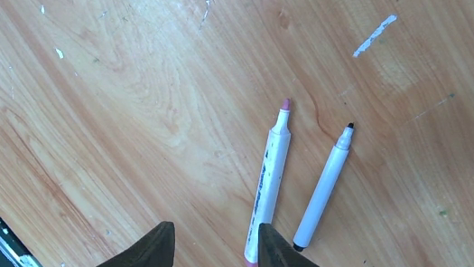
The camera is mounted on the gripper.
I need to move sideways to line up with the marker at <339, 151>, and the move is 0.068 m right.
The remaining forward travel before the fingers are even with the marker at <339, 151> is 0.061 m.
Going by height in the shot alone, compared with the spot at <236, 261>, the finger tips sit higher.
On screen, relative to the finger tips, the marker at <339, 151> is higher.
